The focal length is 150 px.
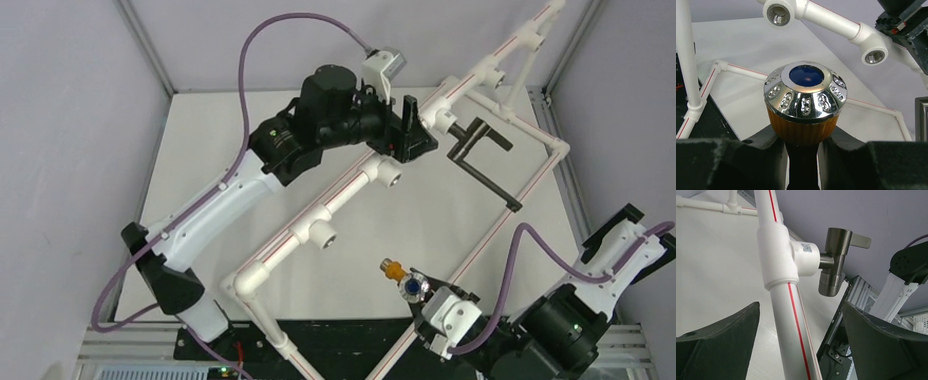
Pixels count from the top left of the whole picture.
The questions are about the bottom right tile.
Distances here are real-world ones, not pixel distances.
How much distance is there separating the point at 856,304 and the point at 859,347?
24.20 inches

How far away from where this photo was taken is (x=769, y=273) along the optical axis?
14.1 centimetres

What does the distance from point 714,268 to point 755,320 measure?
18.03 inches

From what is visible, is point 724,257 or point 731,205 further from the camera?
point 731,205

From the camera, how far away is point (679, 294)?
43.6cm

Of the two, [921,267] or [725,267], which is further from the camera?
[725,267]

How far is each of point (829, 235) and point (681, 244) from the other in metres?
0.535

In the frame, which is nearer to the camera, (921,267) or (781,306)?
(781,306)

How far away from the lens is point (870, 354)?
0.284 feet

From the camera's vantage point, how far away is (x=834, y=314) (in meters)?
0.626

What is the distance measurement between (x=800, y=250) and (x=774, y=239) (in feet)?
0.091

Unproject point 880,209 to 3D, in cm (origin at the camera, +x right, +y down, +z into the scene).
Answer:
(25.6, -25.2, 50.6)

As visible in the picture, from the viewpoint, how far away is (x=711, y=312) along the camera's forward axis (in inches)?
17.71

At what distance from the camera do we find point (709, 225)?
56.3cm

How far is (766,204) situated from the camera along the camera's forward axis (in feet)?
0.552

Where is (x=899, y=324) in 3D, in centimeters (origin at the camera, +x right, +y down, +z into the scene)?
(46.5, 18.8, 73.7)

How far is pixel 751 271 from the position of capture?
21.68 inches

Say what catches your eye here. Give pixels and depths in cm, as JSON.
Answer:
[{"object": "white pipes", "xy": [790, 324], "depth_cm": 12.6}]
